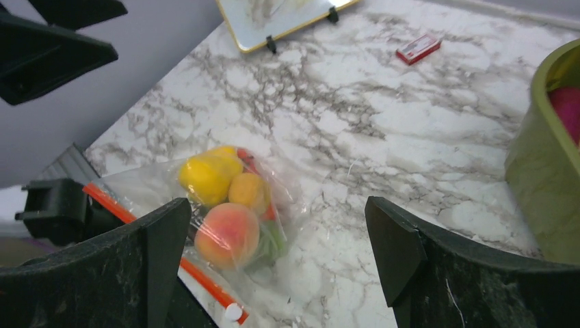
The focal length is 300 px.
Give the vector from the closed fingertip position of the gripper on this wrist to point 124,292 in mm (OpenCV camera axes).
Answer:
(-43, 19, -61)

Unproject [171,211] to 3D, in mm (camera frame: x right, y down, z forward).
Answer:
(-50, 19, 123)

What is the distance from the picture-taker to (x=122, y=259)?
3.41 inches

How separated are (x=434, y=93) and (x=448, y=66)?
6.5 cm

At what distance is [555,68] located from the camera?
28.8 cm

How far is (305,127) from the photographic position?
1.757ft

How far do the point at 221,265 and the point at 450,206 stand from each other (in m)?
0.311

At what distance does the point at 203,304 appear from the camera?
1.422 ft

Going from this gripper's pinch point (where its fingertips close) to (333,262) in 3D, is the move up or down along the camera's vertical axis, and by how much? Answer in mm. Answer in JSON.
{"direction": "down", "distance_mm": 115}

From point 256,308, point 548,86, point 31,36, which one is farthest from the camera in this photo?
point 256,308

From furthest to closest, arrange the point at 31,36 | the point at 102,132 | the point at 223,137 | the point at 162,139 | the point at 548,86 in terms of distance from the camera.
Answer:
the point at 102,132 → the point at 162,139 → the point at 223,137 → the point at 548,86 → the point at 31,36

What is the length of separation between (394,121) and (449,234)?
0.425 m

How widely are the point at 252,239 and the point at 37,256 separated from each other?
0.498m

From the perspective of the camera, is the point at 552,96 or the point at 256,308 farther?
the point at 256,308

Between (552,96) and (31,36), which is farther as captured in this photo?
(552,96)

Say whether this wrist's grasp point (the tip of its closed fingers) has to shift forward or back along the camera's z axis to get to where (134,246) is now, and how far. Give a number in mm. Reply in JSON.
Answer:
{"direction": "back", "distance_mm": 55}

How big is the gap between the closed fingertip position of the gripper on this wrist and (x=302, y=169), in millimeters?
349

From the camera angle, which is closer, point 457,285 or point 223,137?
point 457,285

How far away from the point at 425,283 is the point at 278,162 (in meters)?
0.435

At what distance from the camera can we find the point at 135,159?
0.618 metres

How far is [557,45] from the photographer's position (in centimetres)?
47.6

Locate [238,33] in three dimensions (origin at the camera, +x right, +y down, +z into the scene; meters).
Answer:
(-0.116, -0.284, 0.634)

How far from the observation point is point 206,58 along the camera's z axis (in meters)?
0.714

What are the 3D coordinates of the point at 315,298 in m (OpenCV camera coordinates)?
(0.031, 0.179, 0.396)

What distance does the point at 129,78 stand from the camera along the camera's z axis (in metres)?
0.714

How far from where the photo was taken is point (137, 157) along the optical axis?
2.031ft

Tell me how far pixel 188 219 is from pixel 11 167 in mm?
737
